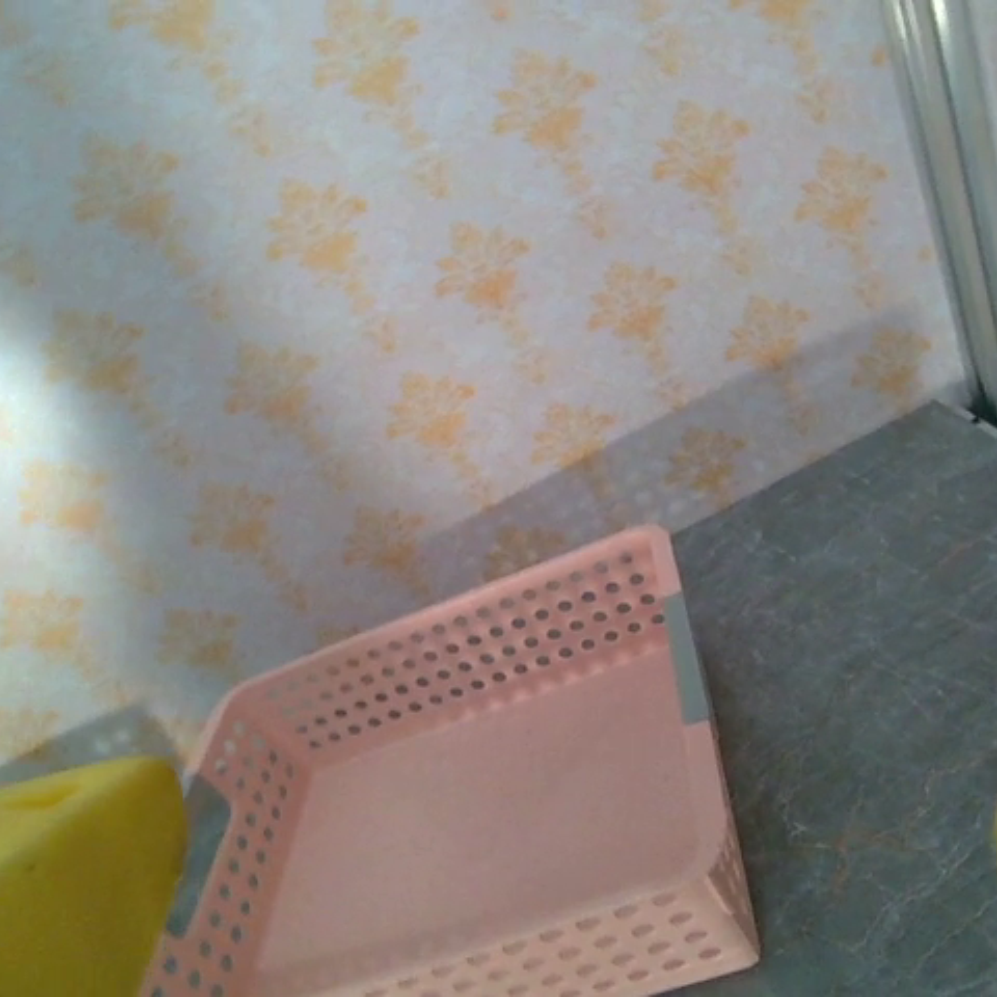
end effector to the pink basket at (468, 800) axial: 0.262 m
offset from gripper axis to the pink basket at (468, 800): 0.068 m to the left / 0.280 m down
